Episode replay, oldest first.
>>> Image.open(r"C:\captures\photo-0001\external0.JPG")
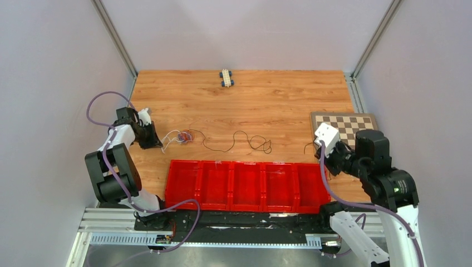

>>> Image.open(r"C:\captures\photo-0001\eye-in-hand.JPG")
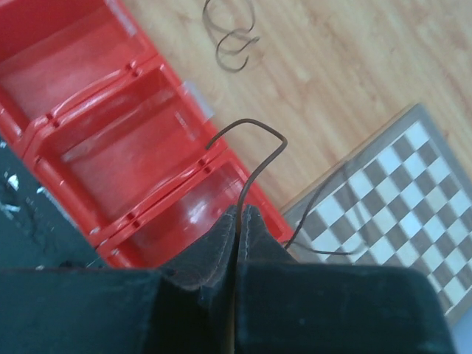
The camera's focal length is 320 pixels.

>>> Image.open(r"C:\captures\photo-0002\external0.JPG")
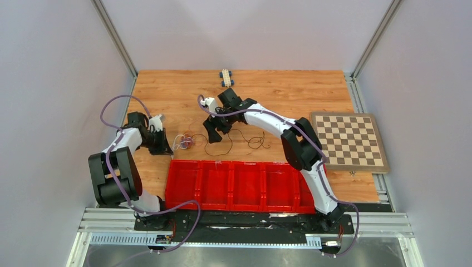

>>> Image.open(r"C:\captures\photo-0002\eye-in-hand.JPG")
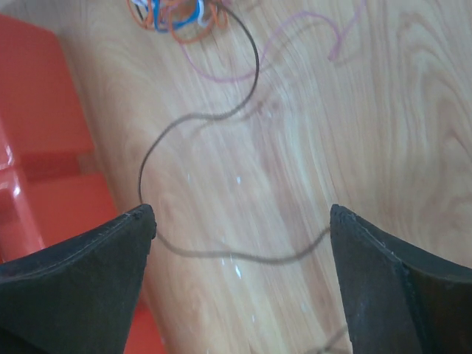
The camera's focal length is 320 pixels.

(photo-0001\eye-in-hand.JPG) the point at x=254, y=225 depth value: 11.2 centimeters.
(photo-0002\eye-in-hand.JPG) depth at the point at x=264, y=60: 21.2 centimeters.
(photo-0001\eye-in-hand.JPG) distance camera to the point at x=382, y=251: 42.7 centimeters.
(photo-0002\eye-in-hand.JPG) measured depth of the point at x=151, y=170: 25.3 centimeters.
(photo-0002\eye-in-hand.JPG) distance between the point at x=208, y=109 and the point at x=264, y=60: 5.2 centimeters.
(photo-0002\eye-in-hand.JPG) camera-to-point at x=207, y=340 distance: 25.8 centimeters.
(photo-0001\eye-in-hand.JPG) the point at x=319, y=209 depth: 41.2 centimeters.
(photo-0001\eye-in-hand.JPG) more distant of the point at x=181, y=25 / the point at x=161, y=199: The point at x=181, y=25.
